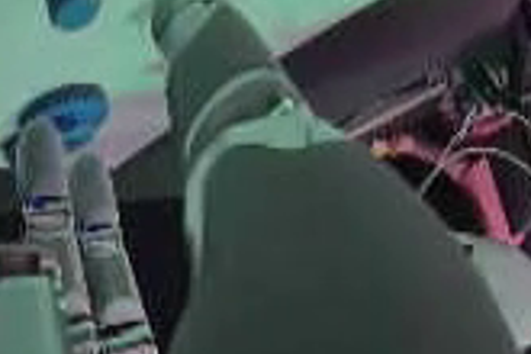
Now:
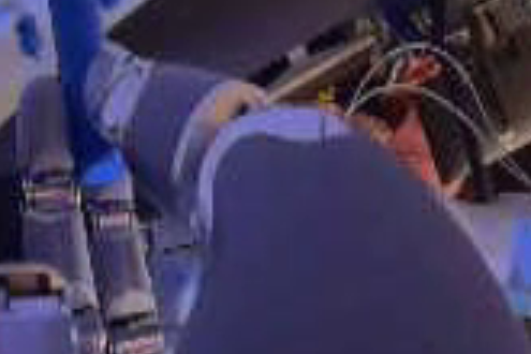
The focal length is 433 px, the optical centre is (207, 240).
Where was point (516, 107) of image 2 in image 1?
out of view
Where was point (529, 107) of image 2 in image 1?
out of view
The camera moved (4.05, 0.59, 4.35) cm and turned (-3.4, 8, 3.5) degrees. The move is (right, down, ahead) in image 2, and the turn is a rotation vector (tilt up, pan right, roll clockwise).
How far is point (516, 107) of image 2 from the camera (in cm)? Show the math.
In image 1: out of view, so can't triangulate
Depth by eye ≈ 122.7 cm
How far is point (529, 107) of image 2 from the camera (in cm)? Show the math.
In image 1: out of view, so can't triangulate
Depth by eye ≈ 121.9 cm
